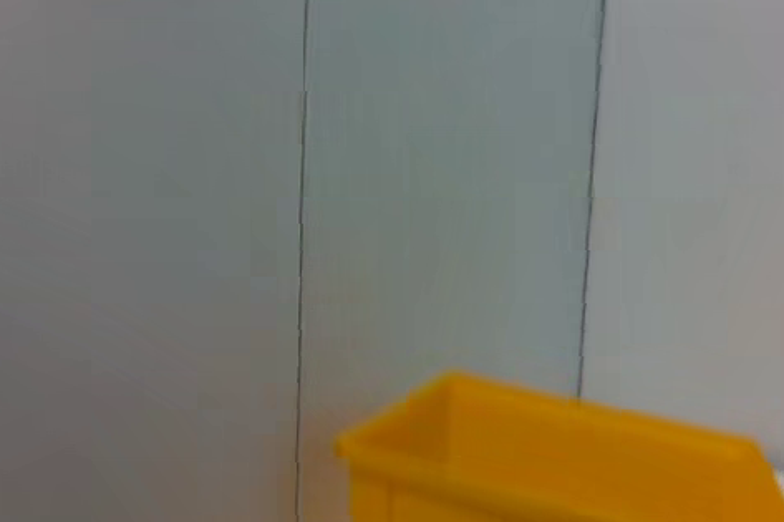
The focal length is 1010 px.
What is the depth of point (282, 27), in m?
0.55
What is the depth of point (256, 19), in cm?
53.2
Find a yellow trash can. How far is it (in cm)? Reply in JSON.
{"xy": [569, 478], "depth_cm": 60.6}
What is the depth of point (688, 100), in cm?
84.2
